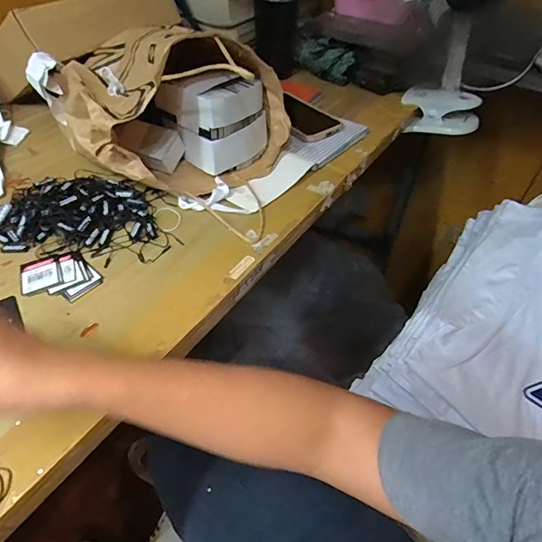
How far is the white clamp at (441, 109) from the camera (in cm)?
71.8
